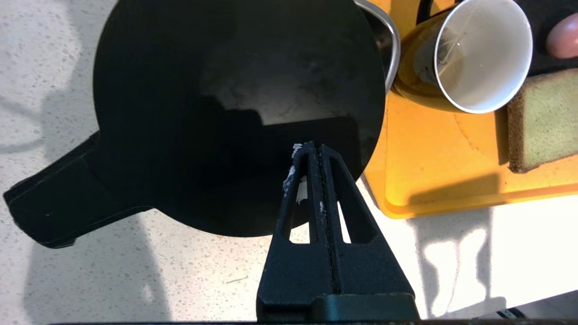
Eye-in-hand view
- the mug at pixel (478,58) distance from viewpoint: 26.4 centimeters.
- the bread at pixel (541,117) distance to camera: 32.4 centimeters.
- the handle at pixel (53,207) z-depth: 11.9 centimeters.
